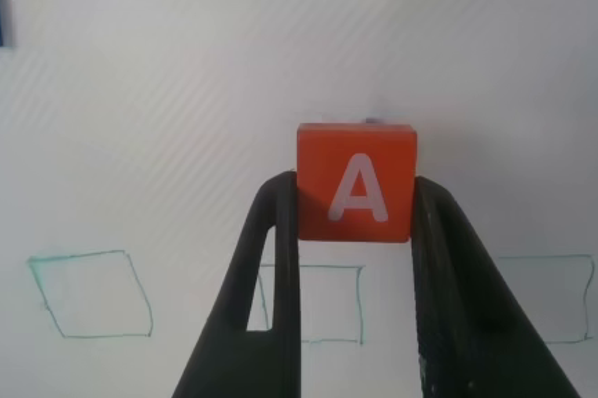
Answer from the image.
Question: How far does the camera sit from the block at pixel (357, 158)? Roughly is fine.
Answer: 112 millimetres

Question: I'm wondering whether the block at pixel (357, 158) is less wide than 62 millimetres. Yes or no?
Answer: yes

